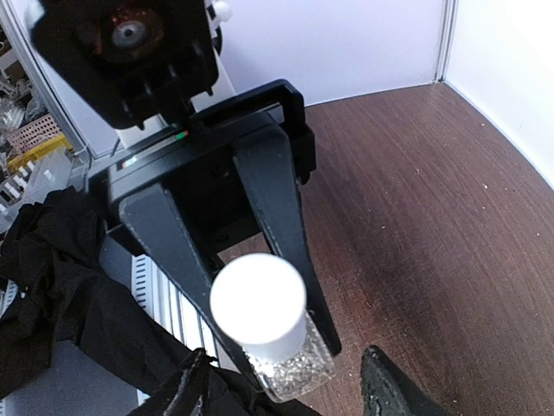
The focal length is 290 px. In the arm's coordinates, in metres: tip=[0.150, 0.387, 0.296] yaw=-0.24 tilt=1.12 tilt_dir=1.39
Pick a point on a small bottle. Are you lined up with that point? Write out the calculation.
Small bottle: at (258, 290)
Where the gripper would land if lowered straight down: (285, 363)
Error right in the picture ≈ 0.003 m
Error up in the picture ≈ 0.002 m
Picture right, in the arm's axes = (cos(yaw), sin(yaw)) = (cos(-0.24), sin(-0.24)) = (0.971, -0.238)
Picture up, in the arm's axes = (-sin(yaw), cos(yaw)) = (0.238, 0.971)
Move = error right × picture right + error up × picture up = 0.003 × (0.971, -0.238) + 0.002 × (0.238, 0.971) = (0.003, 0.001) m
Goal = tip + move = (0.150, 0.387) + (0.003, 0.001) = (0.153, 0.388) m
Length of the move = √(0.003² + 0.001²) = 0.003 m
Lined up (within 0.02 m)? 0.003 < 0.02, so yes
